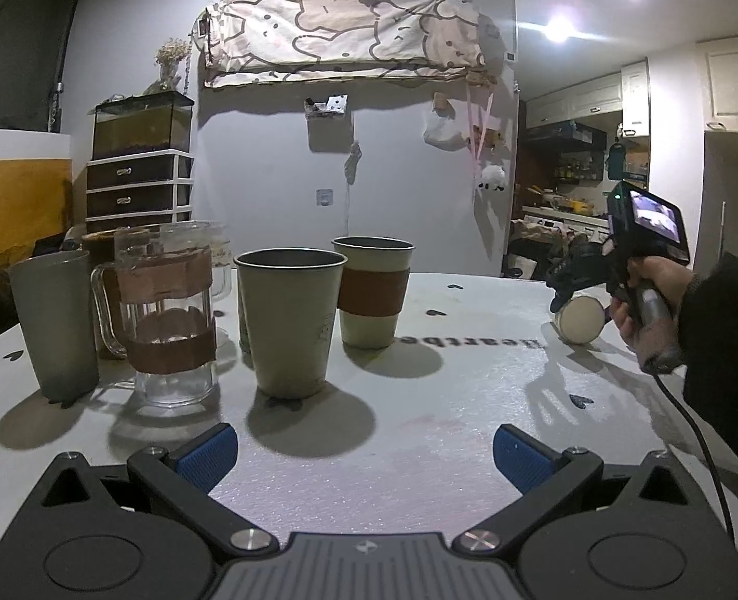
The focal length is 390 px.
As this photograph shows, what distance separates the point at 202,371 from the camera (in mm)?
264

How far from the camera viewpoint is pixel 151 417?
9.22 inches

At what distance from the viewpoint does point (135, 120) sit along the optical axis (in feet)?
3.16

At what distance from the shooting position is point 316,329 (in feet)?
0.88

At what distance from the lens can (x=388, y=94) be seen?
1.18 meters

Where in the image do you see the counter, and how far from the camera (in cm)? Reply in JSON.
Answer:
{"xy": [418, 451], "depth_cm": 22.8}

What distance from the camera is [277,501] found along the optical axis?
0.18 meters

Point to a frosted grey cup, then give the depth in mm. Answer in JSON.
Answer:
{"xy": [55, 324], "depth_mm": 222}

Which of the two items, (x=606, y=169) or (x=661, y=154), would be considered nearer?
(x=661, y=154)

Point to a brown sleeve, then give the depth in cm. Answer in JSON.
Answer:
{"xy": [373, 293], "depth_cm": 36.0}

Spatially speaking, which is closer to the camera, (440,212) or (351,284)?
(351,284)

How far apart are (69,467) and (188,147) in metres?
1.33

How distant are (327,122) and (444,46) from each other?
48.9cm

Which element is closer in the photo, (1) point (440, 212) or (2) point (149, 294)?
(2) point (149, 294)

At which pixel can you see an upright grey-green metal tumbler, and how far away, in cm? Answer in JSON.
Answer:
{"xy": [291, 321], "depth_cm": 25.7}

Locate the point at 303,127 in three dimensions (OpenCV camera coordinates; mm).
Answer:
(-215, -579, 1189)

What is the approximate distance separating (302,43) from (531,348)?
1194 millimetres

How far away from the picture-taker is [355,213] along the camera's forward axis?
1.29 m

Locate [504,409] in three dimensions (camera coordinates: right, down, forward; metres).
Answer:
(0.106, 0.084, 0.282)

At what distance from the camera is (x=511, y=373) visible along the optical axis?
34.5 cm

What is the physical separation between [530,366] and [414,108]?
1099 mm
